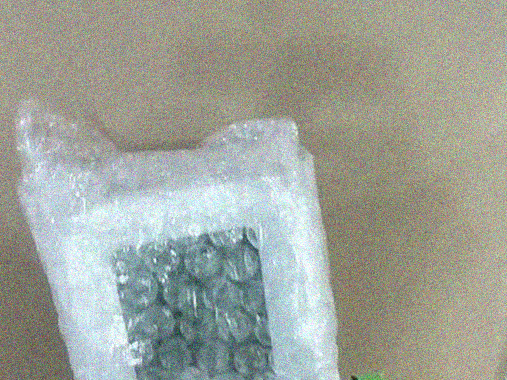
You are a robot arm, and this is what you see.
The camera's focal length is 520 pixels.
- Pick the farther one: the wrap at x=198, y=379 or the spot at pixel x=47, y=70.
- The spot at pixel x=47, y=70.
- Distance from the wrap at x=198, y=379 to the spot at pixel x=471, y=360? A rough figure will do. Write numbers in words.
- Fourteen centimetres.
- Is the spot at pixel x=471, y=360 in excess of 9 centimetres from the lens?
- Yes.
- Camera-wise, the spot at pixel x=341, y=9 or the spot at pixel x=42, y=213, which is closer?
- The spot at pixel x=42, y=213.
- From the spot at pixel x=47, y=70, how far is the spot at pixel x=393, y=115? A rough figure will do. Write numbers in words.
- Thirteen centimetres.
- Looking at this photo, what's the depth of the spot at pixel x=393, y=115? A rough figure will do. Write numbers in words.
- Twenty centimetres.
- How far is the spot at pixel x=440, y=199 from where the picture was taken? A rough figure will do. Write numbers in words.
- Twenty centimetres.
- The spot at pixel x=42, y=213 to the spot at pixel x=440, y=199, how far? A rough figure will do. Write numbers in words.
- Fifteen centimetres.
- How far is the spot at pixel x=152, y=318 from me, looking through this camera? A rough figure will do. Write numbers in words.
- Fourteen centimetres.
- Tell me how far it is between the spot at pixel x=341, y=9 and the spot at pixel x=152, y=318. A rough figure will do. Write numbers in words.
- Fourteen centimetres.
